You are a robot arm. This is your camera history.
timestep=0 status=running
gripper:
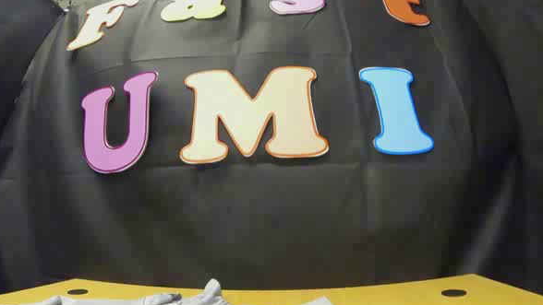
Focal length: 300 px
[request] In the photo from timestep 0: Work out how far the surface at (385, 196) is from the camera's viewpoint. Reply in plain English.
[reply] The camera is 66.9 cm from the surface at (385, 196).
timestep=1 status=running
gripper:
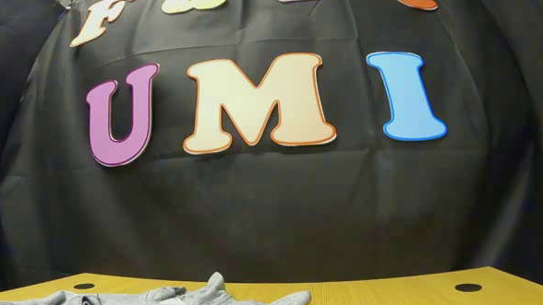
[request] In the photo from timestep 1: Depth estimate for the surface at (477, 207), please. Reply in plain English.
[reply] The depth is 57.9 cm.
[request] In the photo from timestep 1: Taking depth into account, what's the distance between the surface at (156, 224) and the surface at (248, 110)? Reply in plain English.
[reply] My estimate is 40.4 cm.
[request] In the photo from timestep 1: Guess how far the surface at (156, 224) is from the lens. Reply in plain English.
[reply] The camera is 70.7 cm from the surface at (156, 224).
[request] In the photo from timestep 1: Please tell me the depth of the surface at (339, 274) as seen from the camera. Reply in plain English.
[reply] 61.0 cm.
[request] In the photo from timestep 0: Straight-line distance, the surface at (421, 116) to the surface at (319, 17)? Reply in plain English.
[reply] approx 46.9 cm
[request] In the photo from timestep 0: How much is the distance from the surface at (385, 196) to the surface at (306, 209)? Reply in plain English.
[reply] 19.6 cm
